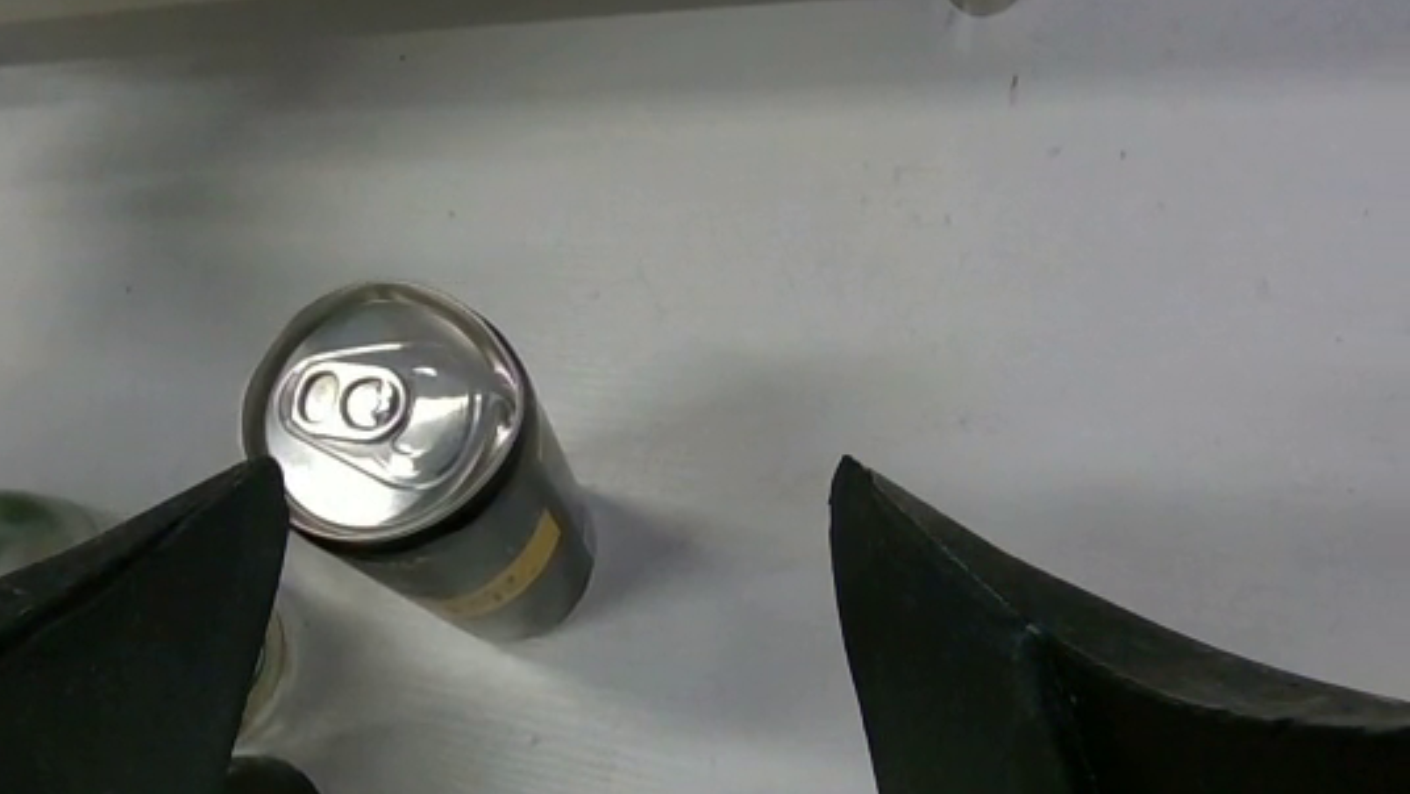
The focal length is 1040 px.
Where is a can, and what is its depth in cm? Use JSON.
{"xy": [395, 408], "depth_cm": 19.8}
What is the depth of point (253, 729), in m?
0.326
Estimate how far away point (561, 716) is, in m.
0.314
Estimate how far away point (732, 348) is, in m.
0.344
